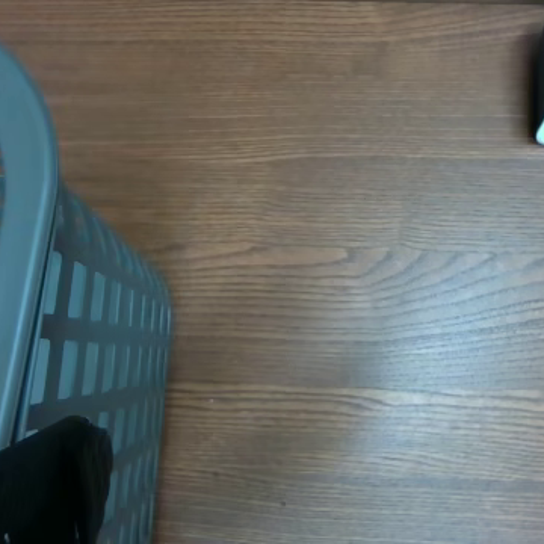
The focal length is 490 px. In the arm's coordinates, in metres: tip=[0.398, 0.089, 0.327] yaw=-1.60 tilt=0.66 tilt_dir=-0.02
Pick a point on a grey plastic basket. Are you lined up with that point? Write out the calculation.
Grey plastic basket: pixel (12, 312)
Going straight down, the gripper lands at: (337, 391)
Gap right in the image: about -0.101 m
Gap up in the image: about 0.032 m
Image right, in the arm's axes = (cos(yaw), sin(yaw)) = (cos(-1.60), sin(-1.60)) = (-0.029, -1.000)
Image up, in the arm's axes = (-sin(yaw), cos(yaw)) = (1.000, -0.029)
Move = gap right * image right + gap up * image up = -0.101 * (-0.029, -1.000) + 0.032 * (1.000, -0.029) = (0.035, 0.100) m
Target = tip + move = (0.398, 0.089) + (0.035, 0.100) = (0.433, 0.189) m
Distance to move = sqrt(0.035^2 + 0.100^2) = 0.106 m
Lined up (within 0.02 m)? 0.106 >= 0.02, so no
